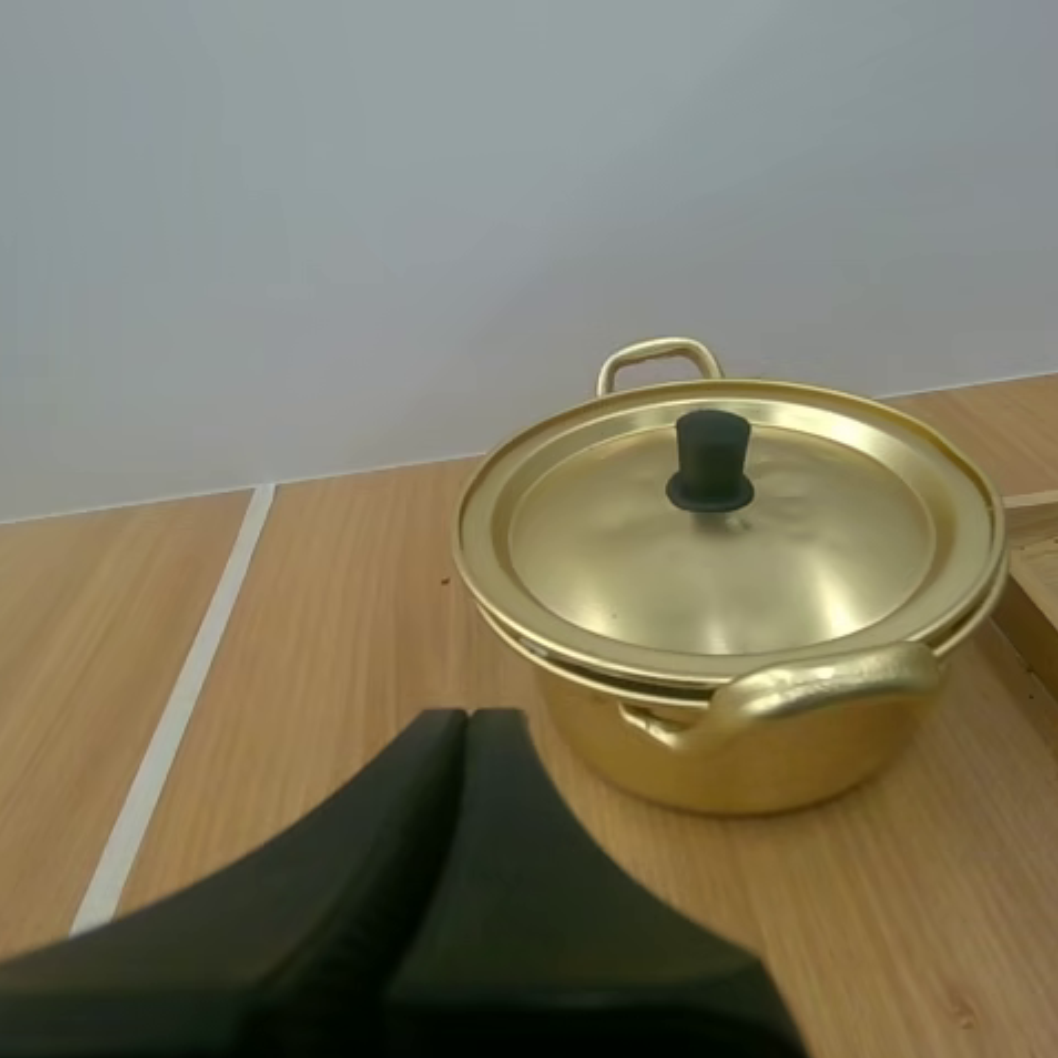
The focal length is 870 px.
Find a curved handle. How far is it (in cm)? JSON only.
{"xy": [899, 670], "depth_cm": 18.4}
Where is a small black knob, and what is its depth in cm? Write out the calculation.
Location: (713, 438)
Edge pixels: (709, 411), (709, 511)
Apparent span = 511 − 411 = 100 px
Physical span ≈ 3.1 cm
Distance from the camera = focal length × physical span ÷ apparent span = 870 × 3.1 ÷ 100 = 27.0 cm
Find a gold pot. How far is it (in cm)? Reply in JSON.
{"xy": [737, 571], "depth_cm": 24.6}
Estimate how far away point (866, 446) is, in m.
0.31
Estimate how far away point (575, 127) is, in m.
0.40
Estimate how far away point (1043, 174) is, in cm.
42.7
